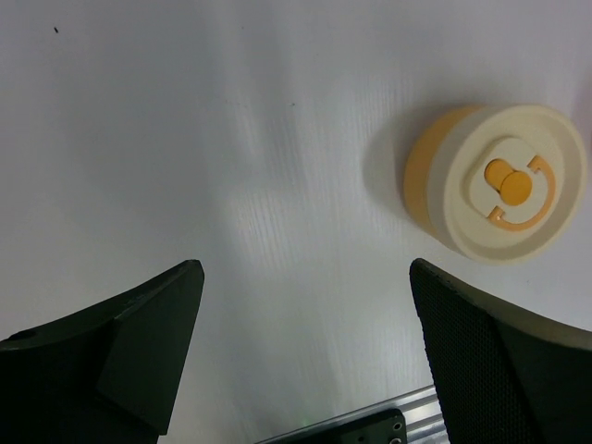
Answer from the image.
farther one between pixel (414, 406) and pixel (197, 67): pixel (414, 406)
pixel (255, 218) range from camera: 28 centimeters
pixel (225, 355) camera depth: 31 centimeters
Euclidean pixel (197, 67)–pixel (225, 355): 23 centimeters
pixel (149, 48) depth from viewpoint: 23 centimeters
point-to-point distance pixel (149, 48)–pixel (255, 218): 14 centimeters
